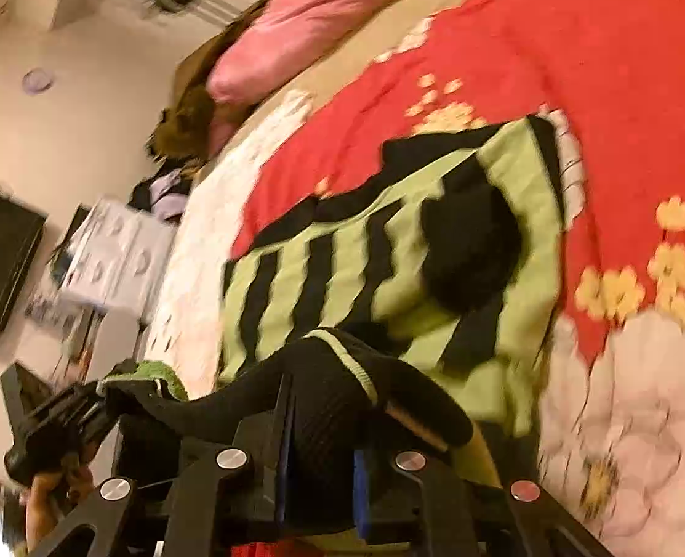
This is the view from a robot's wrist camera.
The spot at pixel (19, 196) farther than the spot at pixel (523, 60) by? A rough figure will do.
125 centimeters

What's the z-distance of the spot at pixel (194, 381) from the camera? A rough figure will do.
56 centimeters

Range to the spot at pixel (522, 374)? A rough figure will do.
17 centimeters

